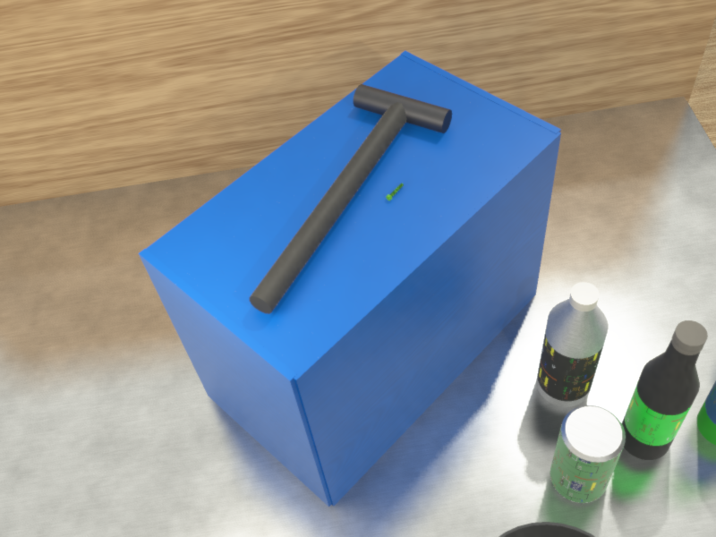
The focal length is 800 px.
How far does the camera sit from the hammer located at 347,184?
The camera is 81.0 centimeters from the hammer located at 347,184.
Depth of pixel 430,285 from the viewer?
It's roughly 81.5 centimeters from the lens.
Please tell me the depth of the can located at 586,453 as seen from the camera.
Estimated at 82.7 centimeters.
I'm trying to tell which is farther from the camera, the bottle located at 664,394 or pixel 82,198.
Pixel 82,198 is further.
